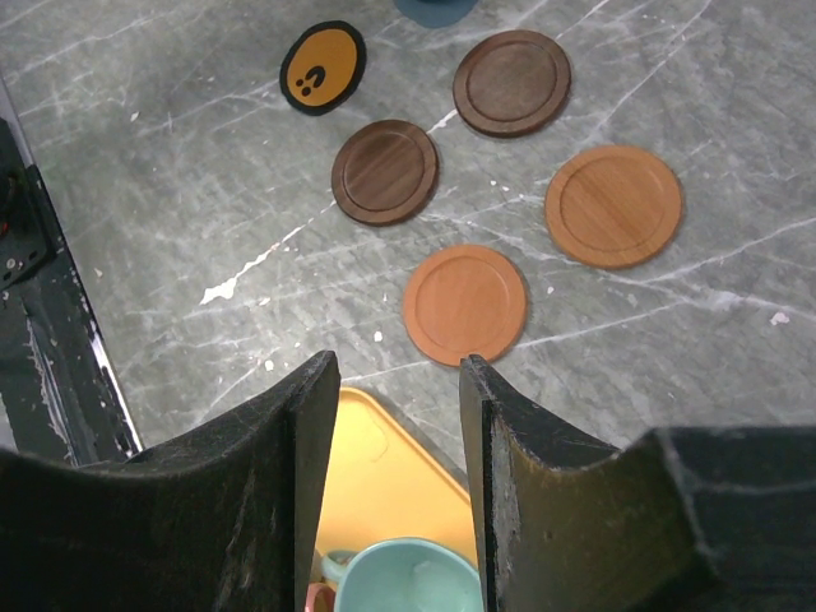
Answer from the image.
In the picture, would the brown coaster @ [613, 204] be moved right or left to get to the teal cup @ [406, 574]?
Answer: Left
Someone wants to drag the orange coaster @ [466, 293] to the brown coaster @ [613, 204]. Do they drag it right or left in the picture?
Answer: Right
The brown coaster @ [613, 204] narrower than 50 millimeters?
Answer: Nope
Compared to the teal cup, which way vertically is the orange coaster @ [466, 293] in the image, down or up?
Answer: Up
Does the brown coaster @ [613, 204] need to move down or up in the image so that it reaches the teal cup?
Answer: Down
